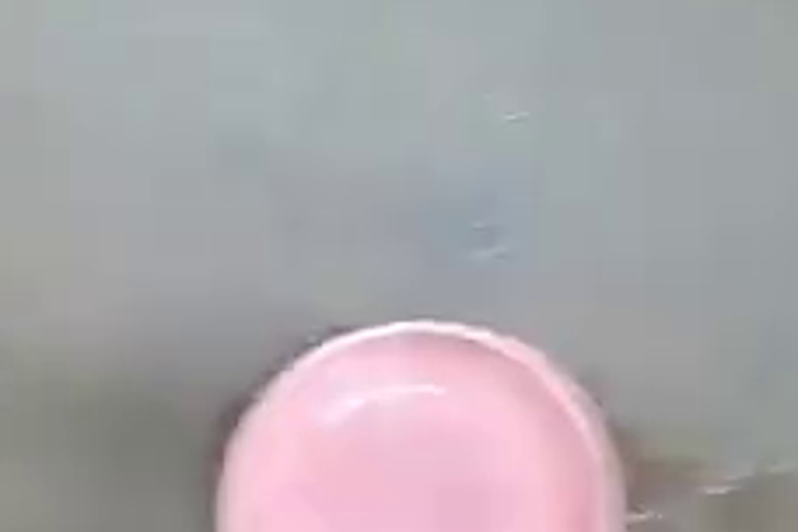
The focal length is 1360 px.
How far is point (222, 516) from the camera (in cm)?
49.5
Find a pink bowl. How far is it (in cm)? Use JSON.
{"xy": [425, 481], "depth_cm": 50.6}
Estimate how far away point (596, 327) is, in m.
0.507
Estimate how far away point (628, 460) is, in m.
0.515
